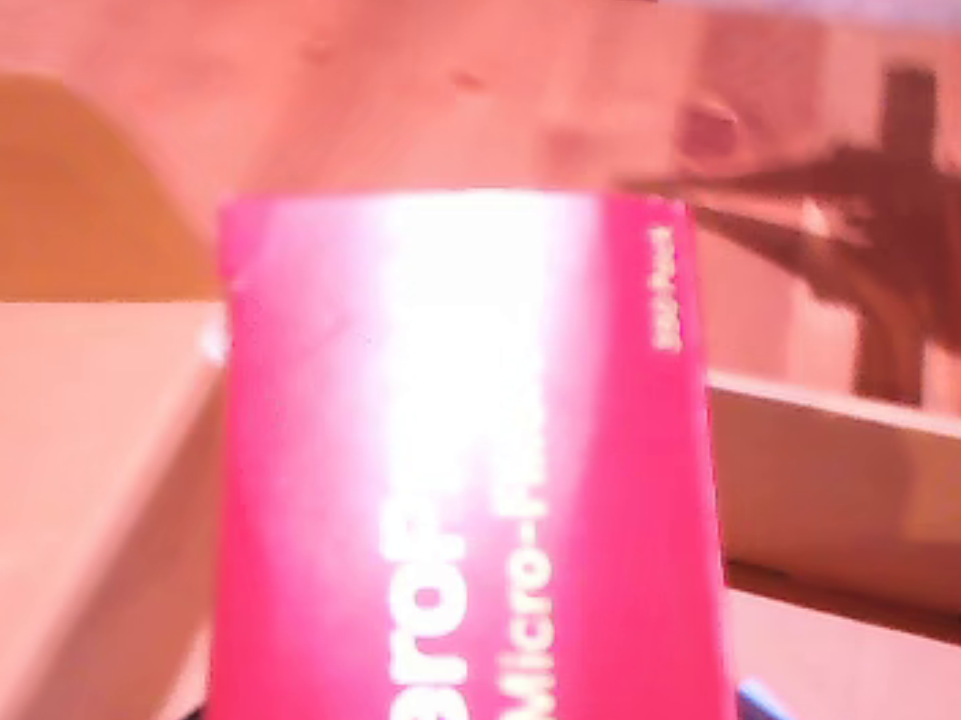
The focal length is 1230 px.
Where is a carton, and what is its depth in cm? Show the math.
Pixel: (468, 606)
Opposite edges: (217, 616), (719, 605)
Apparent size = √((719 − 217)² + (616 − 605)²) = 502 px
Physical size ≈ 3.4 cm
Distance = focal length × physical size ÷ apparent size = 1230 × 3.4 ÷ 502 = 8.3 cm
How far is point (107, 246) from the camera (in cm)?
31.0
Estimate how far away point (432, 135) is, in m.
0.446
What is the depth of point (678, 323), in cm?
9.0
